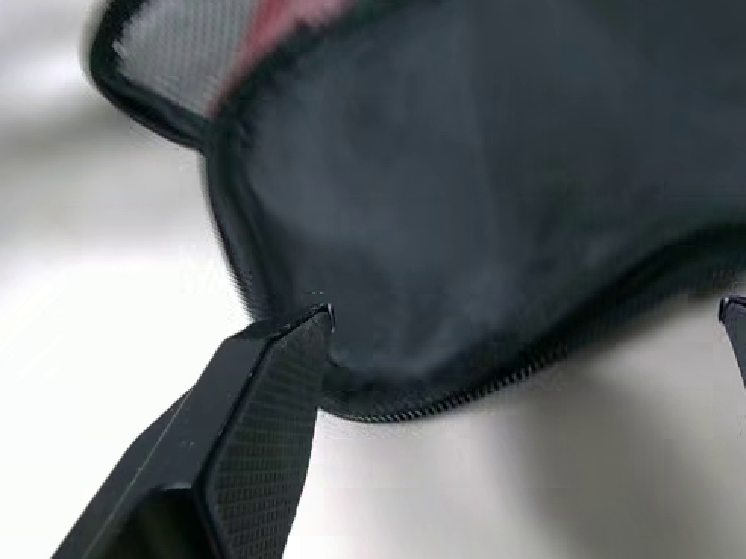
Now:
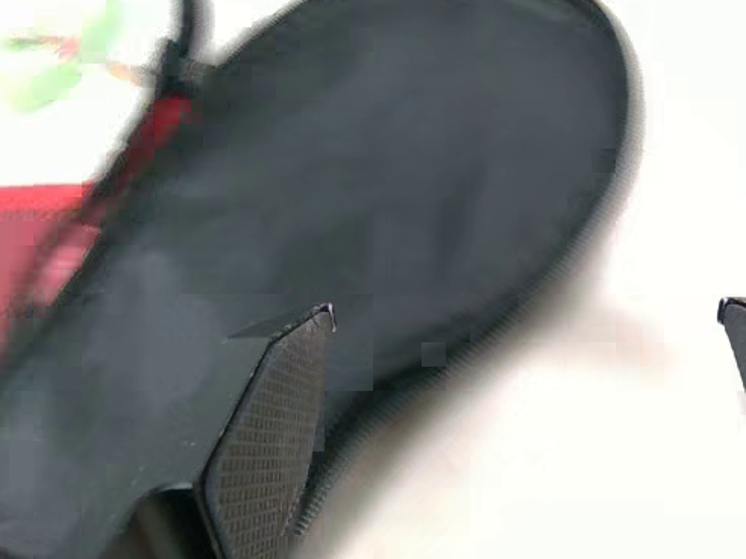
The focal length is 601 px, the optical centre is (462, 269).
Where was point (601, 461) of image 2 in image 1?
out of view
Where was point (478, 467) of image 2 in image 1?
out of view
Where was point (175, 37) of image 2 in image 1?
out of view
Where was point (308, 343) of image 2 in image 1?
on the gripper
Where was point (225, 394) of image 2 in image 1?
on the gripper
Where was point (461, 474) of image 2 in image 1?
out of view
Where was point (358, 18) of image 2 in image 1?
out of view
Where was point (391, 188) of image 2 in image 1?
out of view
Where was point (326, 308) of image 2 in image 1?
on the gripper
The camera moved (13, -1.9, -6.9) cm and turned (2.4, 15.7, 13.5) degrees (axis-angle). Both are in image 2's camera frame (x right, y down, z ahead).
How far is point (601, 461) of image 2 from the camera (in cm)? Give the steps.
In image 1: out of view, so can't triangulate
Depth ≈ 17.0 cm
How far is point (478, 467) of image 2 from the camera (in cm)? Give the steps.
In image 1: out of view, so can't triangulate
Depth ≈ 17.4 cm
